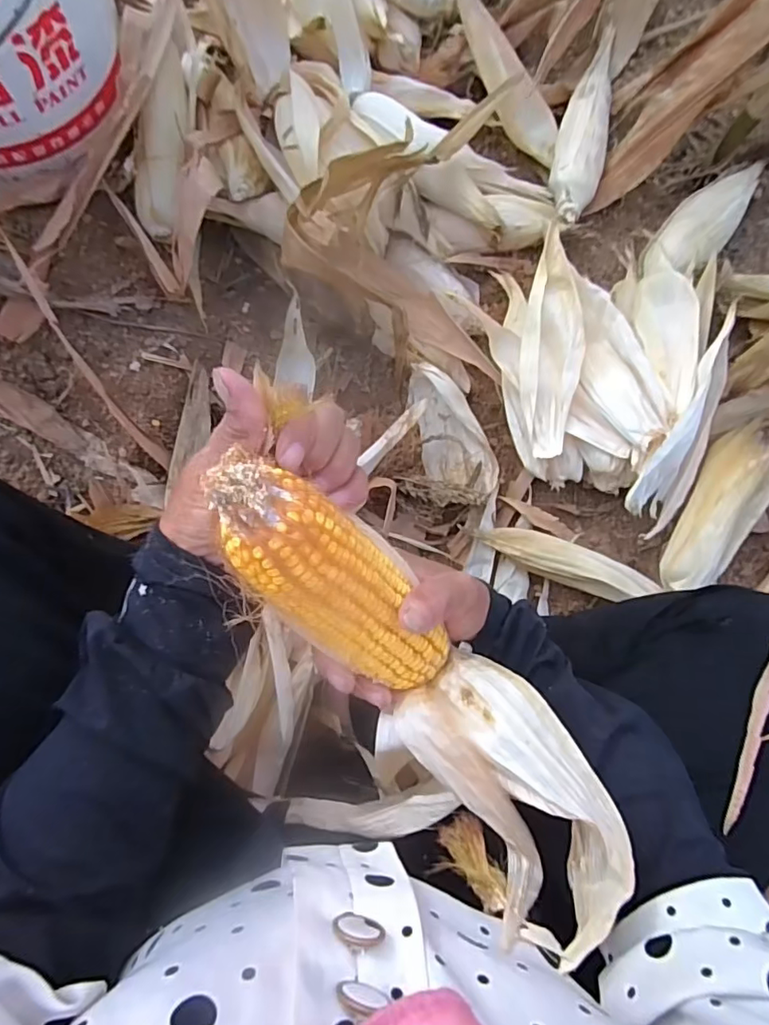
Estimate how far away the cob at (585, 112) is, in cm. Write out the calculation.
Edges: (608, 23), (570, 223)
Actual size: about 23.7 cm
Size in the image = sqrt((608 - 570)^2 + (223 - 23)^2) = 204 px
Focal length: about 540 px
Distance = focal length * actual size / size in the image = 540 * 23.7 / 204 = 62.7 cm
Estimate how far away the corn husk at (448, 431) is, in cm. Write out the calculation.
Edges: (418, 363), (481, 500)
Actual size: about 17.3 cm
Size in the image = sqrt((481 - 418)^2 + (500 - 363)^2) = 151 px
Distance = focal length * actual size / size in the image = 540 * 17.3 / 151 = 61.9 cm
